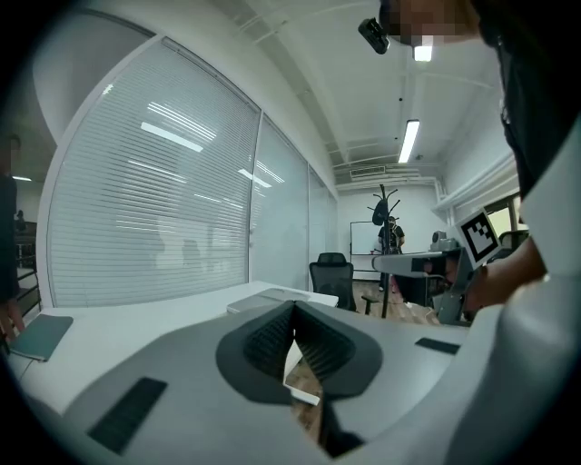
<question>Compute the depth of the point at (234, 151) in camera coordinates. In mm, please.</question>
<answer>859 mm</answer>
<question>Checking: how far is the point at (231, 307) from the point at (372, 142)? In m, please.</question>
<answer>3.869 m</answer>
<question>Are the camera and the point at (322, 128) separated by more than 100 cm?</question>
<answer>yes</answer>
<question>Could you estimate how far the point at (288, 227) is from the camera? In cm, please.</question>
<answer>144.5 cm</answer>
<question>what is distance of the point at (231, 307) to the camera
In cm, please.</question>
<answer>36.5 cm</answer>
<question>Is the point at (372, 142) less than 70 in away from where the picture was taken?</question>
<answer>no</answer>
